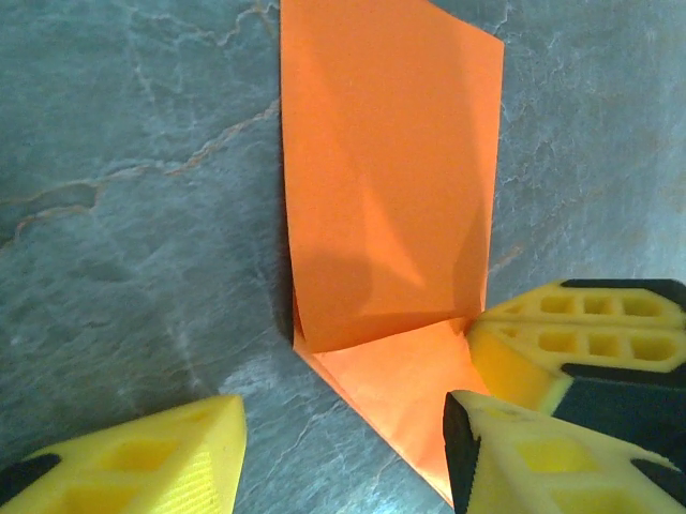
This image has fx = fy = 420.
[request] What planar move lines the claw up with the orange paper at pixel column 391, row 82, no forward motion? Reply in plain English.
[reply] 1.3 cm to the right and 6.5 cm up to line up with the orange paper.
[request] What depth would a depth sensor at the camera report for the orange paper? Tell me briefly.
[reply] Roughly 12.1 cm.
